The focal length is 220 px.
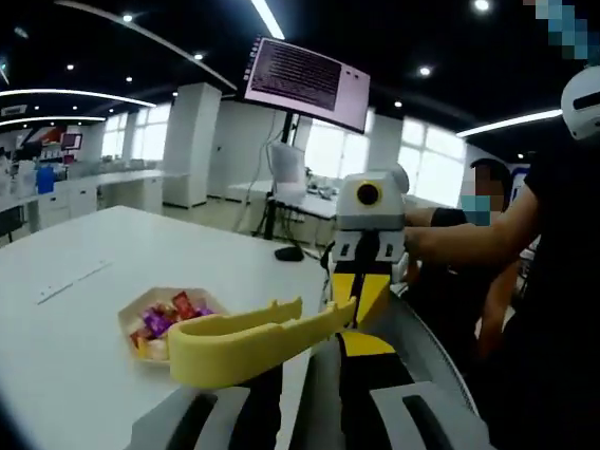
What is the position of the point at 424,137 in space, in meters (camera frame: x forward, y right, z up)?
(4.055, 2.668, 1.936)

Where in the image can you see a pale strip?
(68, 281)

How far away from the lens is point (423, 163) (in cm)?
416.4

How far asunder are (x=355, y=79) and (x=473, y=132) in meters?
4.183

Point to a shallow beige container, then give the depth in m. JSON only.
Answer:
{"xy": [131, 318], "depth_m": 0.286}

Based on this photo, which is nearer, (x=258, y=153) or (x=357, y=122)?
(x=357, y=122)

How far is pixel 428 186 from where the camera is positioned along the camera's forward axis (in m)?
4.234

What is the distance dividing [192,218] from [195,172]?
3.582 feet

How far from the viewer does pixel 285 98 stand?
790 millimetres

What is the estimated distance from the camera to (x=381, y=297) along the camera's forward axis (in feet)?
0.563

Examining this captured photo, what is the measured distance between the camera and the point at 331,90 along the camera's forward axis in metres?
0.849

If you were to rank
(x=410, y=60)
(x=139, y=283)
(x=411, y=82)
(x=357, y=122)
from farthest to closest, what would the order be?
(x=411, y=82) > (x=410, y=60) > (x=357, y=122) > (x=139, y=283)

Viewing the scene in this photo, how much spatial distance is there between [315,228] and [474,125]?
4.091m

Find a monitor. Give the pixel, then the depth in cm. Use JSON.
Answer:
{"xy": [306, 78], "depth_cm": 79.9}

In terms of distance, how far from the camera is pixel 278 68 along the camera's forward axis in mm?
743

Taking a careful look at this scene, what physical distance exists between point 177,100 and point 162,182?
208.0cm

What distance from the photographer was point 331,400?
0.244m

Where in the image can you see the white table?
(68, 326)

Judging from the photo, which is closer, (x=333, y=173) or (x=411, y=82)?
(x=411, y=82)

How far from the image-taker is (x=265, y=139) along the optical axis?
4514mm

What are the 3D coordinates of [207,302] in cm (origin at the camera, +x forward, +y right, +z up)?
(39.0, -18.2, -14.9)
